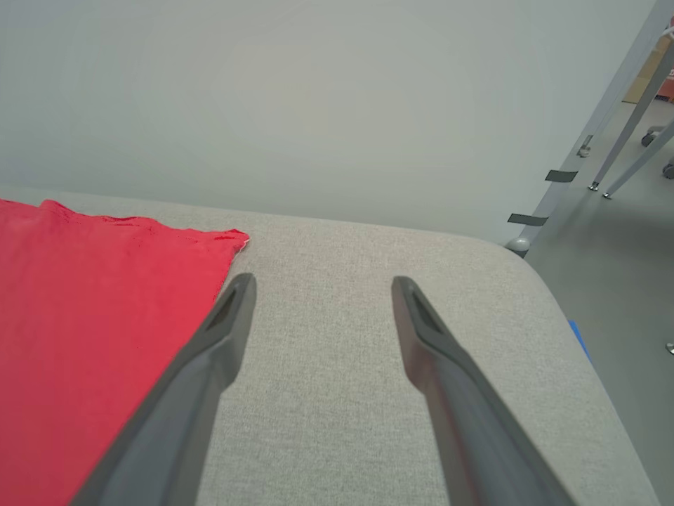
Checking: how far is the bare grey table padding at x=340, y=393 from my camera right now (inches)? Reply in plain English.
The camera is separated from the bare grey table padding at x=340, y=393 by 11.0 inches.
Does the spot at pixel x=298, y=193 sit beyond the 57 inches mark from the camera? Return a boolean.
False
How far does the spot at pixel x=166, y=349 lie from the point of view of this shot (inches)? Reply in plain English.
From where the picture was taken, the spot at pixel x=166, y=349 is about 11.0 inches away.
Estimate how far from the lens the spot at pixel x=458, y=400 is. Measure in inches. Reply in plain English.
Along the camera's viewing axis, the spot at pixel x=458, y=400 is 2.8 inches out.
i need the depth for the spot at pixel x=109, y=376
Measure in inches. Reply in plain English.
In this image, the depth of the spot at pixel x=109, y=376 is roughly 10.1 inches.
